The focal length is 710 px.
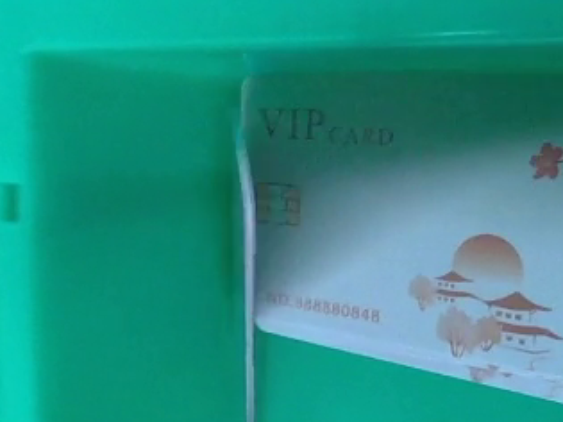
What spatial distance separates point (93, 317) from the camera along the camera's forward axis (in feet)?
0.421

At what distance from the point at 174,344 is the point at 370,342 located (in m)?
0.042

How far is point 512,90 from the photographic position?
5.02 inches

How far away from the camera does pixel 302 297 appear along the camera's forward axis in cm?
15.3

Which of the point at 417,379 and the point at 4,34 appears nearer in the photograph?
the point at 4,34

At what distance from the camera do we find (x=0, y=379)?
0.122 m

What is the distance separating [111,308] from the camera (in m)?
0.132

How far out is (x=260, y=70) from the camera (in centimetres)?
15.2

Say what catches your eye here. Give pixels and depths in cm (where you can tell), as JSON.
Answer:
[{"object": "whitish VIP card", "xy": [483, 249], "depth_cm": 13.2}, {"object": "thin credit card", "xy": [247, 303]}, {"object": "green tray", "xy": [109, 356], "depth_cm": 13.3}]

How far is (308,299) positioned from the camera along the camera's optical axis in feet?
0.499

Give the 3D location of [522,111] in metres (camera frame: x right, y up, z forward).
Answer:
(0.042, 0.017, 0.127)

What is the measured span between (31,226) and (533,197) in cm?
8.7

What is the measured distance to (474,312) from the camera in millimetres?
135

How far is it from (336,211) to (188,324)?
41 mm

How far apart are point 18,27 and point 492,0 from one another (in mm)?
74

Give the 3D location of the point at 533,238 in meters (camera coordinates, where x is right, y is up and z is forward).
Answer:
(0.045, -0.005, 0.128)

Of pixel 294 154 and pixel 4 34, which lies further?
pixel 294 154

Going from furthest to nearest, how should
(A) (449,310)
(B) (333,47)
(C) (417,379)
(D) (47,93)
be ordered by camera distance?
(C) (417,379), (A) (449,310), (D) (47,93), (B) (333,47)
